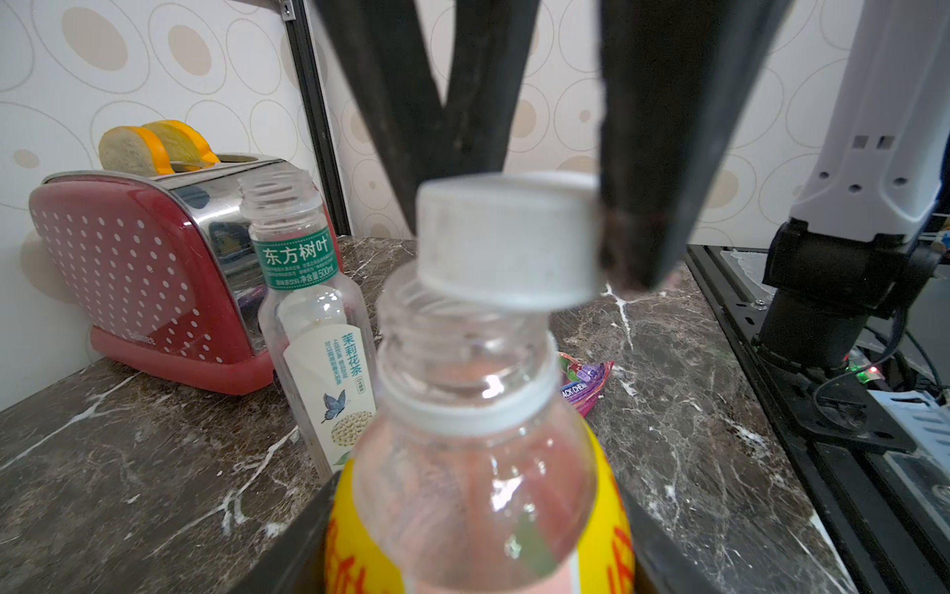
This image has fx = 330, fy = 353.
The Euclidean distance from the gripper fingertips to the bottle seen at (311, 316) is 0.140m.
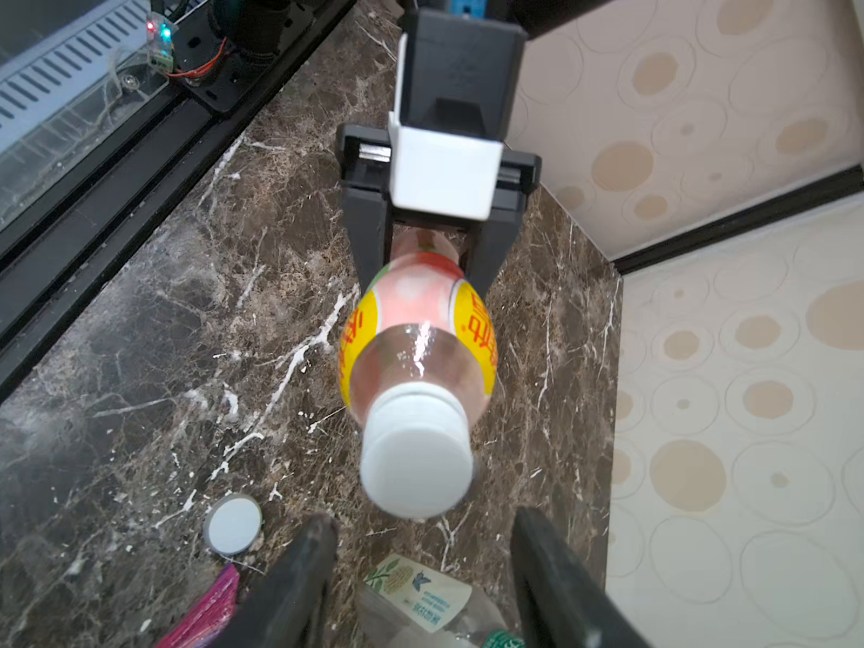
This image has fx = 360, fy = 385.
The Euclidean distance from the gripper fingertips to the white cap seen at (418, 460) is 0.017m.
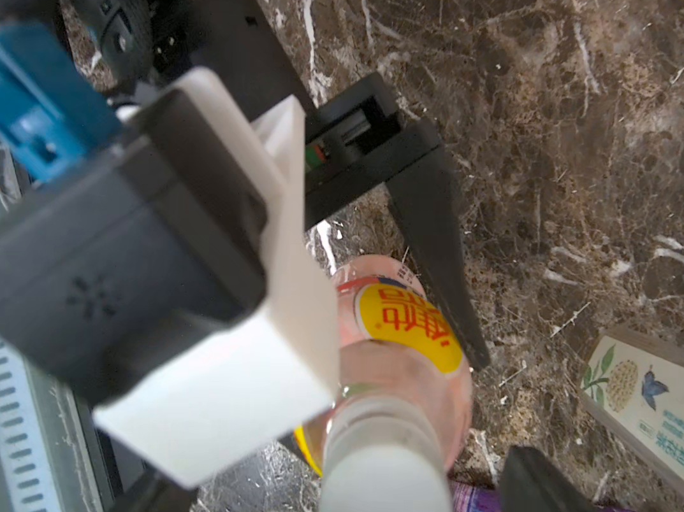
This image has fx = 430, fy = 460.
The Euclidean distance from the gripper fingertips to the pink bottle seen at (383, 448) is 0.016m.
